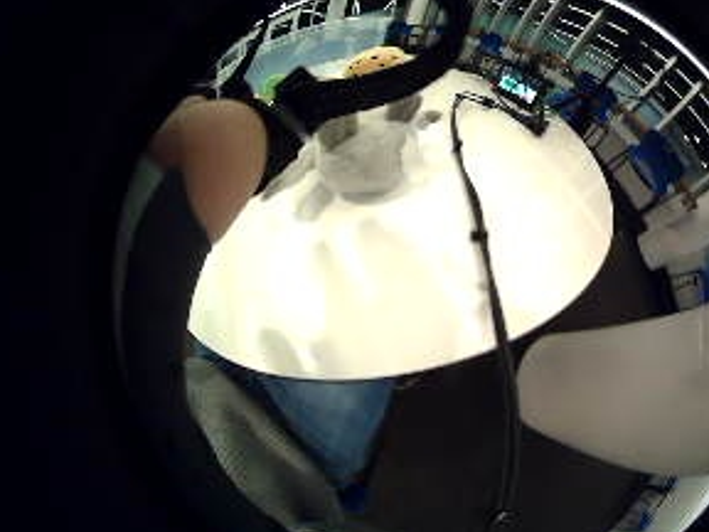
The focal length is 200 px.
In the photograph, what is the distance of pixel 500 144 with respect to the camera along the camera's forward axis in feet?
0.669

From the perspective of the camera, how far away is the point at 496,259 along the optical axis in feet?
0.438

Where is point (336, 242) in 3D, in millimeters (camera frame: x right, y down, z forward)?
(-16, -19, 167)

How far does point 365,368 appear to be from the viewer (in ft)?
0.404

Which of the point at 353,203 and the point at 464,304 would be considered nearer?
the point at 464,304

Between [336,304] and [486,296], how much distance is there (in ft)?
0.357

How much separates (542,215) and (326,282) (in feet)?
0.746

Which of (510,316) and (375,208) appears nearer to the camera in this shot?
(510,316)

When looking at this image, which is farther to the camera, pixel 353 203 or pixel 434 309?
pixel 353 203

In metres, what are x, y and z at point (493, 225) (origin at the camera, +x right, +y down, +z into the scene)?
(0.121, -0.039, 0.148)

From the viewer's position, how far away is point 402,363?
119 mm

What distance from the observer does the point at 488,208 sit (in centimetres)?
15.8

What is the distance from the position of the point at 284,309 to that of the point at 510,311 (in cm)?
17.4

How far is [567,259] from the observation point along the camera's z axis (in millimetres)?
115

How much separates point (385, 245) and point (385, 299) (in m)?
0.043

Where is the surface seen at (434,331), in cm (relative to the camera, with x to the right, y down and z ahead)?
(5.1, 4.4, 12.1)

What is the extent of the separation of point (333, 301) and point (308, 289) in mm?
23

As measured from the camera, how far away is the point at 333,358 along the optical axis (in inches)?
5.15

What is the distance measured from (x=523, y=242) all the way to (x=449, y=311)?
10.1 cm

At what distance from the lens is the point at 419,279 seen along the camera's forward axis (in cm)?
13.8

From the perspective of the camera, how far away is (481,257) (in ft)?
0.435
